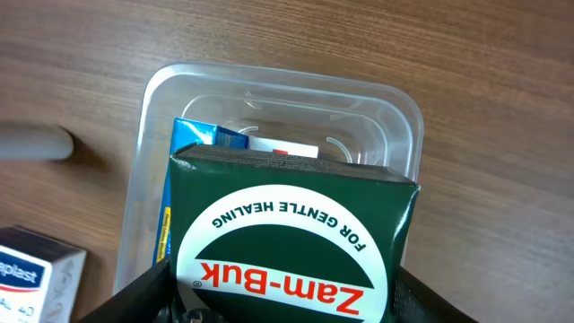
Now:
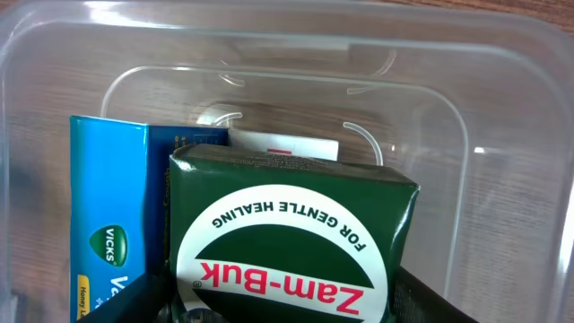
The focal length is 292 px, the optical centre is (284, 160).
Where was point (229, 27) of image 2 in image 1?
[254, 71]
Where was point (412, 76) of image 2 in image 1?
[372, 109]
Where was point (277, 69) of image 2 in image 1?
[284, 100]
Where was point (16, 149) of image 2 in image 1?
[100, 144]
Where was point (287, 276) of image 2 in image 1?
moved
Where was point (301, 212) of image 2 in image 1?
moved
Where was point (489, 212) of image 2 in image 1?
[423, 203]
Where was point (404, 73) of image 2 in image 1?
[368, 107]
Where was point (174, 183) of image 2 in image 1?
on the gripper
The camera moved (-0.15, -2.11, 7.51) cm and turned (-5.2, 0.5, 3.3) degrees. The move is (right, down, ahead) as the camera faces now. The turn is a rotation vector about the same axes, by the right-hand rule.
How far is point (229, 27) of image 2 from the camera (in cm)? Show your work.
Same point in image 1: (254, 71)
Lens distortion: small
Corrected for the turn = (254, 71) rotated by (5.2, -0.5, -3.3) degrees = (244, 43)
Shift in y = 43 - 27 = 16 px
Pixels from centre = 43 - 160 = -117 px
Depth = (focal length · move down - pixels from centre · move ahead) / shift = (292 · (-2.11) - (-117) · 7.51) / 16 = (-616.12 - (-878.67)) / 16 = 262.55 / 16 = 16.4 cm
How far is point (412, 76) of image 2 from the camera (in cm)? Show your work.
Same point in image 1: (372, 109)
Lens distortion: small
Corrected for the turn = (372, 109) rotated by (5.2, -0.5, -3.3) degrees = (367, 76)
Shift in x = 367 - 412 = -45 px
Pixels from centre = 367 - 284 = 83 px
Depth = (focal length · move right - pixels from centre · move ahead) / shift = (292 · (-0.15) - 83 · 7.51) / (-45) = (-43.8 - 623.33) / (-45) = -667.13 / (-45) = 14.8 cm
